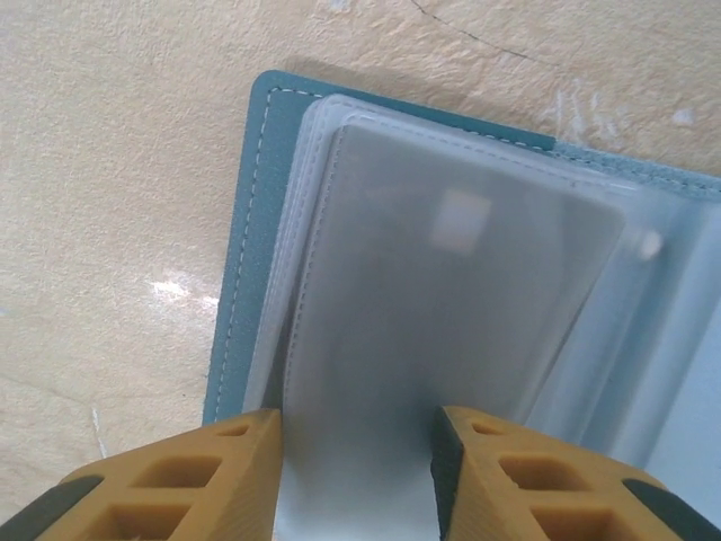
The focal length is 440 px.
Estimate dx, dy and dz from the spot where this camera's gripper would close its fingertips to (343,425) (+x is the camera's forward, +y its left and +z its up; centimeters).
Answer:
(0.1, 0.4, 0.0)

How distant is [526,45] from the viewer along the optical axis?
83 millimetres

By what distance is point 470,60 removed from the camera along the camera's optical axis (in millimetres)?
85

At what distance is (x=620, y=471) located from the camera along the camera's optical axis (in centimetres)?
6.5

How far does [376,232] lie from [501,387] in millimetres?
41

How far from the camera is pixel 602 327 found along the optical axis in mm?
87

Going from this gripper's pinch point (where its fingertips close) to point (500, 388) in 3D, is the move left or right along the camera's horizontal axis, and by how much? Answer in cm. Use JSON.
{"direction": "right", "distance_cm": 2.9}

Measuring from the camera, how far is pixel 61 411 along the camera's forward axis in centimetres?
11.9

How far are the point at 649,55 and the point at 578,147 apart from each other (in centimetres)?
1.9

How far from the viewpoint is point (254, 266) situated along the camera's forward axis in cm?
9.4

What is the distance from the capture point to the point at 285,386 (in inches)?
3.70

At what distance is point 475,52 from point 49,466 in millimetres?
152

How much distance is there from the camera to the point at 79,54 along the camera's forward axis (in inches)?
3.77

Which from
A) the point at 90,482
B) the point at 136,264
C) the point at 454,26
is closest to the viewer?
the point at 90,482

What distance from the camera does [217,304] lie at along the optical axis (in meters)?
0.10

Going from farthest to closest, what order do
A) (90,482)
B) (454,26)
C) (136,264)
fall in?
1. (136,264)
2. (454,26)
3. (90,482)

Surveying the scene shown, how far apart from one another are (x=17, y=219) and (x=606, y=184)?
0.434 ft

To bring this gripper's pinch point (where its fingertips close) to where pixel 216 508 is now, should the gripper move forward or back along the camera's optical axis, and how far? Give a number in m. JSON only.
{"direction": "back", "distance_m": 0.037}

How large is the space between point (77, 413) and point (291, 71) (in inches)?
4.12

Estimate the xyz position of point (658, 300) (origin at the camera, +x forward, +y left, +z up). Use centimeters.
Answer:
(8.4, -5.7, -0.6)

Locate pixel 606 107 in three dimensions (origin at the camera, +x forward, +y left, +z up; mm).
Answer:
(84, -47, 30)

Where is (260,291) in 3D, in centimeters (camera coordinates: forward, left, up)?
(9.5, 2.1, -0.5)

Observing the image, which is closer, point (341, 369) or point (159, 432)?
point (341, 369)

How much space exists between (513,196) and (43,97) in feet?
0.34

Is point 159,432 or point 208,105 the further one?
point 159,432

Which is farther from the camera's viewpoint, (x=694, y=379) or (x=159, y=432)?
(x=159, y=432)

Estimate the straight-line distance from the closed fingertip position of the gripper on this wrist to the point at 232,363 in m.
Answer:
0.03
